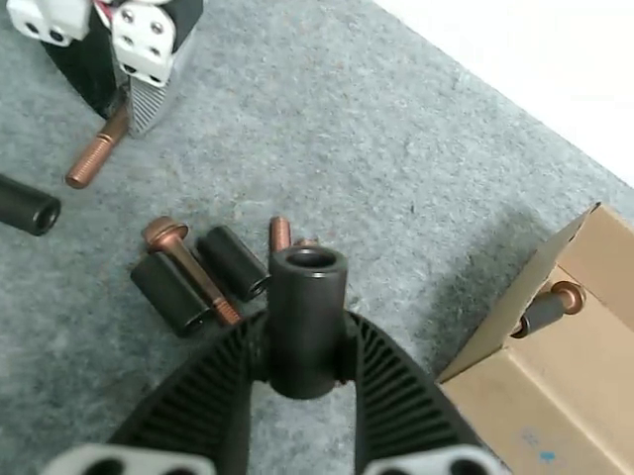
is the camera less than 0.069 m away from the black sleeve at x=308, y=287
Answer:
No
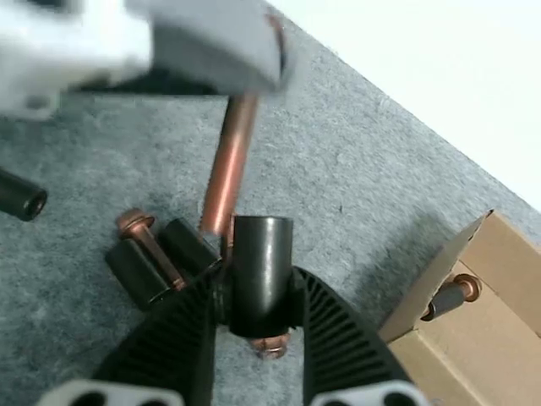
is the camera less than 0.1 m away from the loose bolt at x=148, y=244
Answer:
No
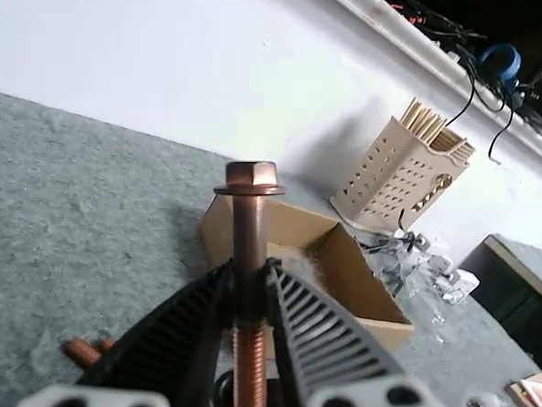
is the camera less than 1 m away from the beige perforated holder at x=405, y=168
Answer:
Yes
